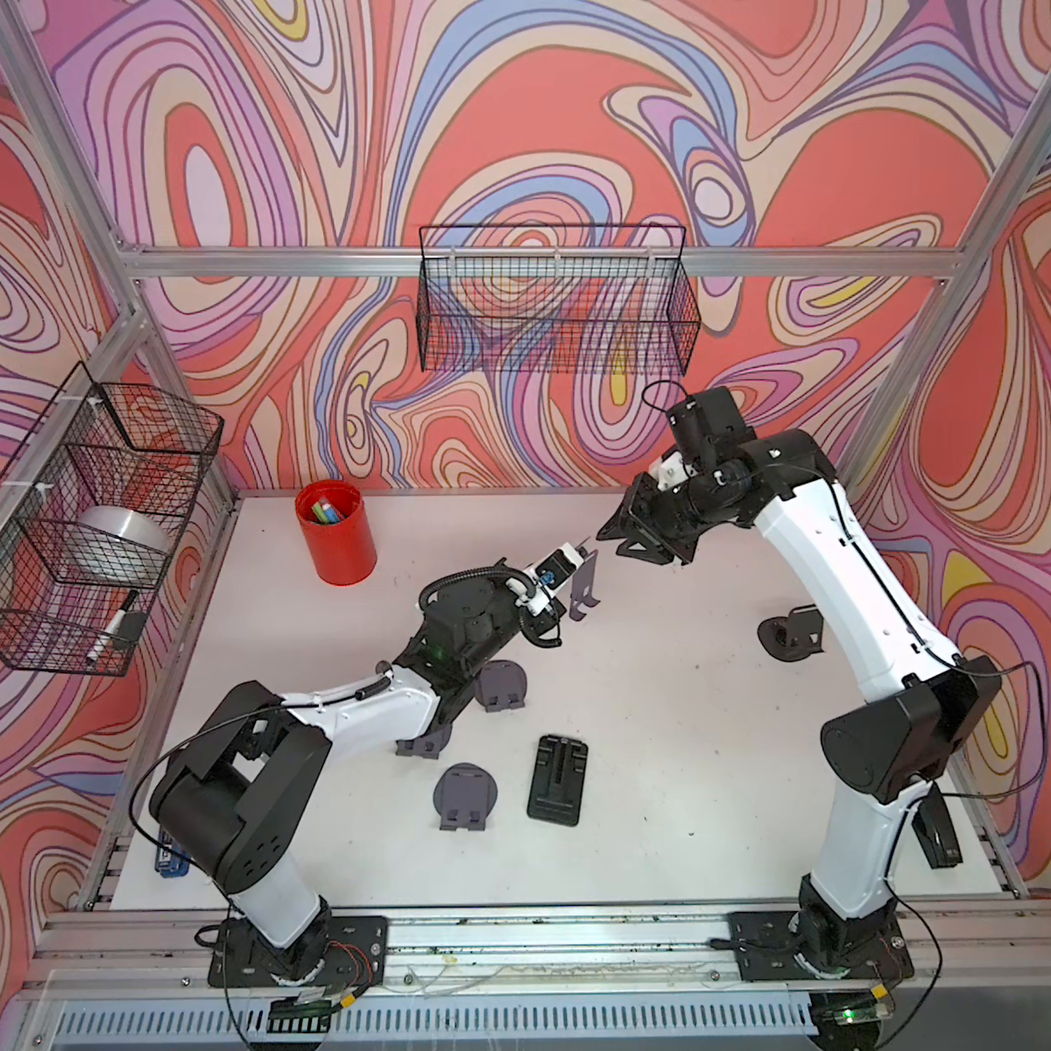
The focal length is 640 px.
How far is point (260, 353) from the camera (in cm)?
103.9
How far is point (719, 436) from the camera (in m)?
0.616
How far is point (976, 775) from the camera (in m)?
0.925
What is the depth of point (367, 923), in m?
0.760
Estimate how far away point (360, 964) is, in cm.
73.3
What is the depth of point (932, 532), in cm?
100.0
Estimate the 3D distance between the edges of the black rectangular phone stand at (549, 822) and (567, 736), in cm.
11.3
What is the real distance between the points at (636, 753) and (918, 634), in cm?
49.0
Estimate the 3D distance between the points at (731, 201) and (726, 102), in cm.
11.9
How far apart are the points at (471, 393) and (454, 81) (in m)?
0.445
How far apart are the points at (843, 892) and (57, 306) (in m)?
1.113
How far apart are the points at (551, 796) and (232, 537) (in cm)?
72.9
